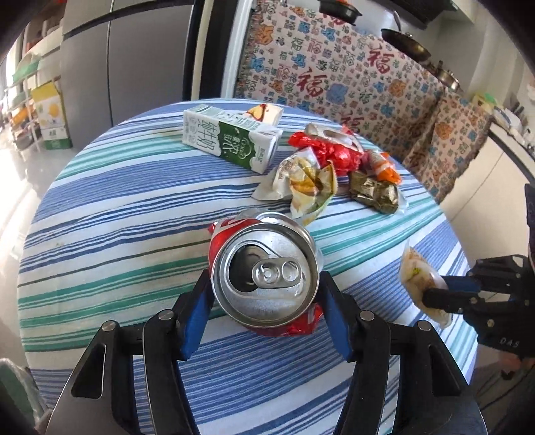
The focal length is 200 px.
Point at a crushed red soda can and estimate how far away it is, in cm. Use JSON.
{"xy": [266, 287], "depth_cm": 10.0}
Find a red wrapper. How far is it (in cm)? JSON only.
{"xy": [346, 159], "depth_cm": 24.0}
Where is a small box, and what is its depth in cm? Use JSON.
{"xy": [234, 138], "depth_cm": 21.8}
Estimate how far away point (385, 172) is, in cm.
27.3
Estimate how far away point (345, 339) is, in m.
0.066
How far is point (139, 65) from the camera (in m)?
0.508
